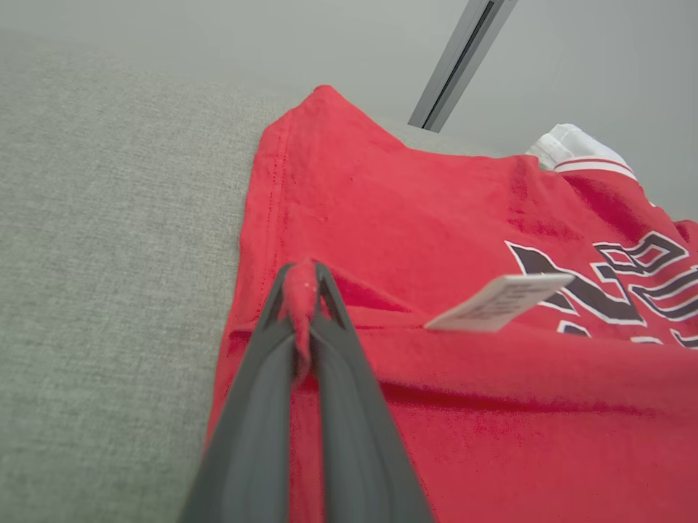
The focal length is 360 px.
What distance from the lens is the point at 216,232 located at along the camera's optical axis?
5.94 inches

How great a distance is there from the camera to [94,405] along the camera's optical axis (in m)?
0.09

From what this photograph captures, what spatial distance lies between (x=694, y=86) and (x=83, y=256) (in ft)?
2.98

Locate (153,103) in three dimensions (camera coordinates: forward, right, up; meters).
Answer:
(0.211, -0.123, 0.101)

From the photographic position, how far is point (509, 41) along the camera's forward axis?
1.852 ft

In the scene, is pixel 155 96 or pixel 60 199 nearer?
pixel 60 199

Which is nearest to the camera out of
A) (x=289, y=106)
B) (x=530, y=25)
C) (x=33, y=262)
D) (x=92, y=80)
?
(x=33, y=262)

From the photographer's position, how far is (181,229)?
14.5 centimetres

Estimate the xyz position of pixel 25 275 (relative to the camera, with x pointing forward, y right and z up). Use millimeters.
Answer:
(109, -110, -5)

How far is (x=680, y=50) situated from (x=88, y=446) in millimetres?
875

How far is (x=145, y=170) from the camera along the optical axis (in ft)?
0.53

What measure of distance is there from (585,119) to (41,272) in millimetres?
805

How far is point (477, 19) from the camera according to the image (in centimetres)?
53.9

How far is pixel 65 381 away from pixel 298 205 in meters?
0.12

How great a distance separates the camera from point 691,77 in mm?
617

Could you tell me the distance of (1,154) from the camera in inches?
5.49

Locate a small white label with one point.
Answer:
(499,299)

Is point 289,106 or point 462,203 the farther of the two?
point 289,106
